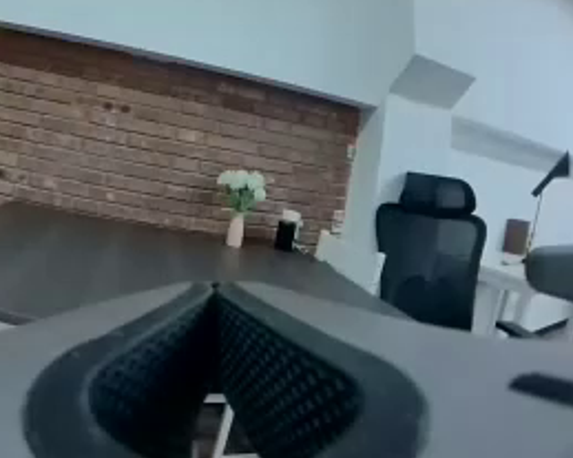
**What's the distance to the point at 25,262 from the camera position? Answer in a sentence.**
The camera sees the point at 25,262 at a depth of 635 mm.

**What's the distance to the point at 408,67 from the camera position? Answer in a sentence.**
The camera sees the point at 408,67 at a depth of 1259 mm.

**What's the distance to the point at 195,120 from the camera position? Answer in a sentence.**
The camera sees the point at 195,120 at a depth of 1246 mm.

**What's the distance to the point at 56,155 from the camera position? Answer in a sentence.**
The camera sees the point at 56,155 at a depth of 1063 mm.

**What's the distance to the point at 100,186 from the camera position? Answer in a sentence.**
The camera sees the point at 100,186 at a depth of 1161 mm.

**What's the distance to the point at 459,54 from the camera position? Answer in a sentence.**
The camera sees the point at 459,54 at a depth of 1305 mm.

